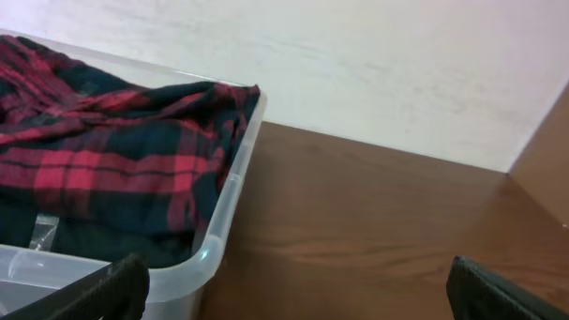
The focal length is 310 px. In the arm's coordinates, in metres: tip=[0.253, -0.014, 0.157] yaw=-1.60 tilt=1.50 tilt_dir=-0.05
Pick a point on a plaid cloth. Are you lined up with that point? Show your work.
Plaid cloth: at (104, 151)
Where the gripper would land if it went straight down: below the picture
Error right in the picture: about -0.125 m
Error up in the picture: about 0.115 m
Picture right, in the arm's axes = (cos(yaw), sin(yaw)) = (cos(-1.60), sin(-1.60)) = (-0.029, -1.000)
Picture up, in the arm's axes = (-sin(yaw), cos(yaw)) = (1.000, -0.029)
Move = error right * picture right + error up * picture up = -0.125 * (-0.029, -1.000) + 0.115 * (1.000, -0.029) = (0.119, 0.122) m
Target = tip + move = (0.253, -0.014) + (0.119, 0.122) = (0.372, 0.108) m
Length of the move = sqrt(0.119^2 + 0.122^2) = 0.170 m
Lined up (within 0.02 m)? 0.170 >= 0.02, so no
